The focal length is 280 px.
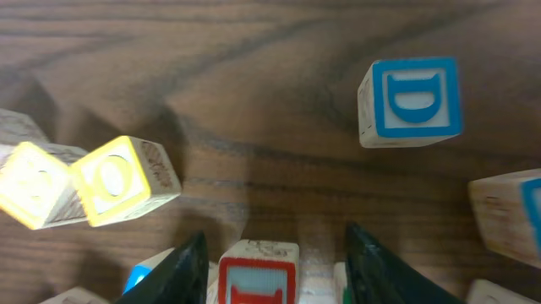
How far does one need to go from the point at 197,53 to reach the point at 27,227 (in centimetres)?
13.4

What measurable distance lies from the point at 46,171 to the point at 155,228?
0.177ft

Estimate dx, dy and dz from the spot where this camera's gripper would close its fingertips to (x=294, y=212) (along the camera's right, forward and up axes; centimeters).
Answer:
(1.3, 3.6, 0.5)

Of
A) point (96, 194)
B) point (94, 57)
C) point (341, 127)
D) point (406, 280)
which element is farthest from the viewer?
point (94, 57)

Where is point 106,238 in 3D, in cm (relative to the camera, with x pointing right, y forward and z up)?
(-8.5, 14.3, -4.6)

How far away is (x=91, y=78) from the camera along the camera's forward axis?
0.156 metres

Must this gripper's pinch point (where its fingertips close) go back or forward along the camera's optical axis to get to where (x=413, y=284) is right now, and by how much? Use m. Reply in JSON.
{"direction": "back", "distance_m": 0.036}

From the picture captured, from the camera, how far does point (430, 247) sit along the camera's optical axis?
121 millimetres

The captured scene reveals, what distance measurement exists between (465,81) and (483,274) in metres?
0.087

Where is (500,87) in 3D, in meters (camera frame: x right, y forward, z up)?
(0.107, 0.125, 0.029)

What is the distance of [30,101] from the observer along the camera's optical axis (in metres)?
0.160

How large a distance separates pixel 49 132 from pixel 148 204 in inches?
3.40

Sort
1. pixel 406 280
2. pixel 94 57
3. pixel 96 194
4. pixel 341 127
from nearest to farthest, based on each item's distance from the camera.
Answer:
pixel 406 280
pixel 96 194
pixel 341 127
pixel 94 57

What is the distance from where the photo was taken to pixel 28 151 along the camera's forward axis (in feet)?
0.396

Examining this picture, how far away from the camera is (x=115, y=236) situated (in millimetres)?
142

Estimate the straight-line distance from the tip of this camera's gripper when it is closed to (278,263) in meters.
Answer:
0.009

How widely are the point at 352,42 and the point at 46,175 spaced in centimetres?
15.4

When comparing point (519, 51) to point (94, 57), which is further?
point (94, 57)

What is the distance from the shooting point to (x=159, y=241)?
0.139 m

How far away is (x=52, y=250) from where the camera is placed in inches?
5.75

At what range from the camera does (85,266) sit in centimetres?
14.2

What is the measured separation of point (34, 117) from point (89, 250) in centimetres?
8.5

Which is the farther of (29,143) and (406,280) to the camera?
(29,143)

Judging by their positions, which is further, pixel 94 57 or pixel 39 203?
pixel 94 57

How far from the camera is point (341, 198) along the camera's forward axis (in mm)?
129

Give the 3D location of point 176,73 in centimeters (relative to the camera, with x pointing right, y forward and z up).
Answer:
(-5.0, 14.8, 4.2)

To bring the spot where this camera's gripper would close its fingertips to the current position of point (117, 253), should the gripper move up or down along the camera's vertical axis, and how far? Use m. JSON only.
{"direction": "down", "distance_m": 0.019}
